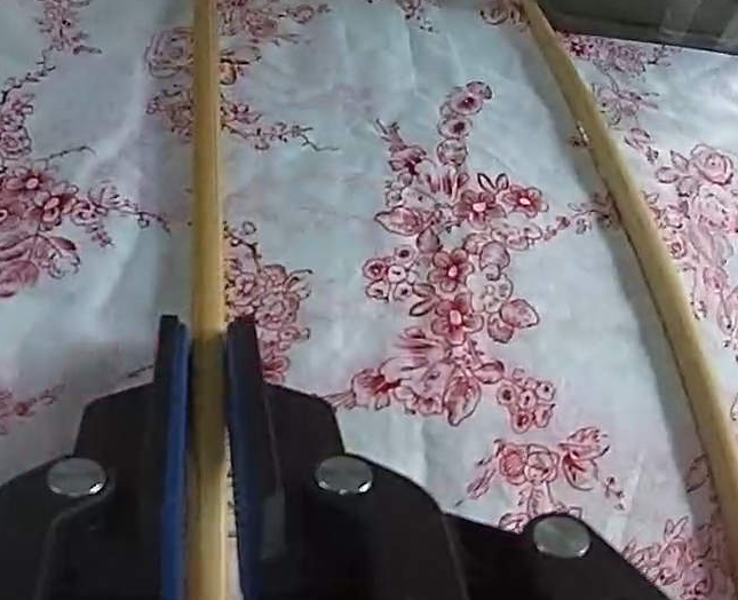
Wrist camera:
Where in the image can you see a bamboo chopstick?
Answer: (x=206, y=112)
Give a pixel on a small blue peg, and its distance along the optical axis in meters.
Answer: I can't tell, because I don't see any small blue peg.
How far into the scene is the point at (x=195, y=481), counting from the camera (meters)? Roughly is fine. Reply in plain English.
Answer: Approximately 0.12 m.
